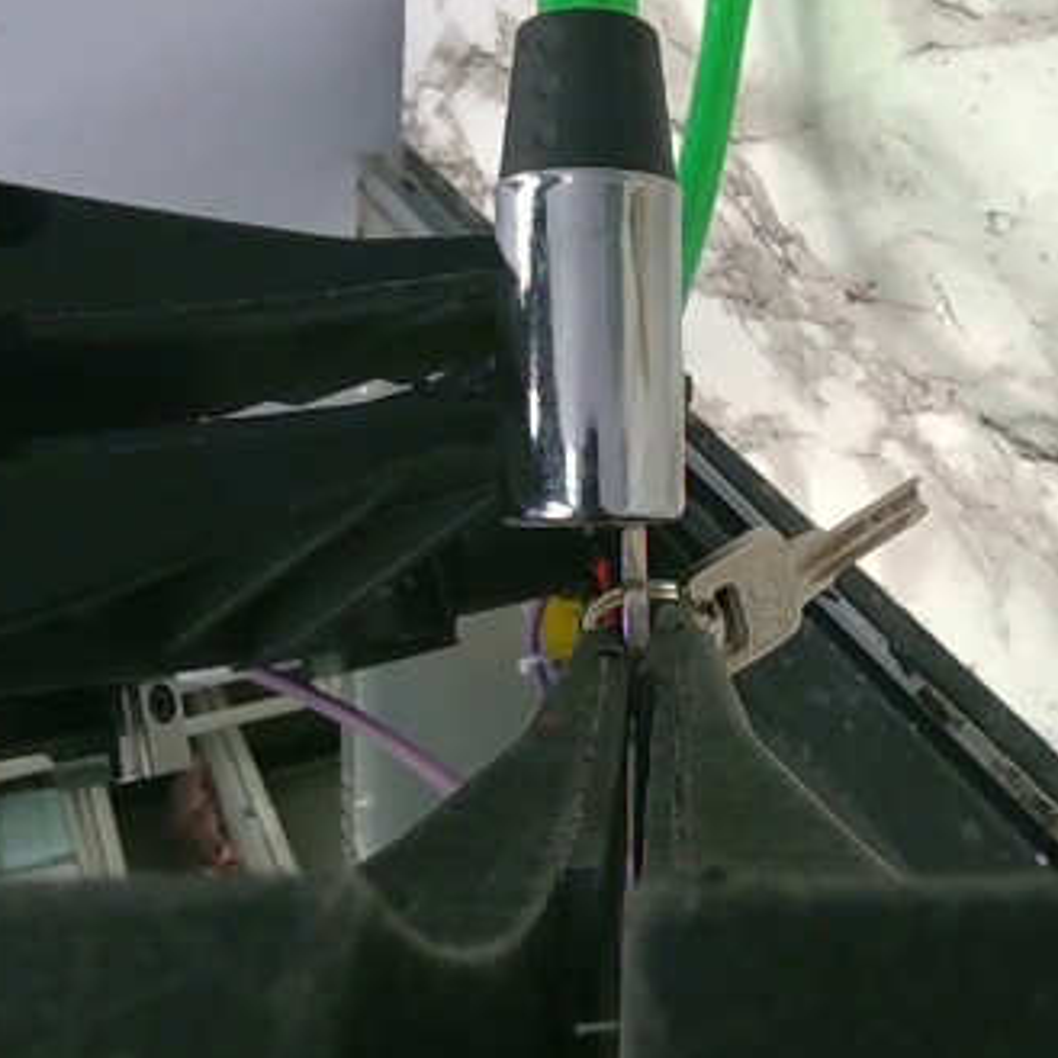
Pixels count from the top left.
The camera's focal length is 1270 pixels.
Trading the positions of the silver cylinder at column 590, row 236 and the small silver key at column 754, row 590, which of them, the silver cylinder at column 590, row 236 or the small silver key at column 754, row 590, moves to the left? The small silver key
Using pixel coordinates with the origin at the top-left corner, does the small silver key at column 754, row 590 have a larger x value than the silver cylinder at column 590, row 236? Yes
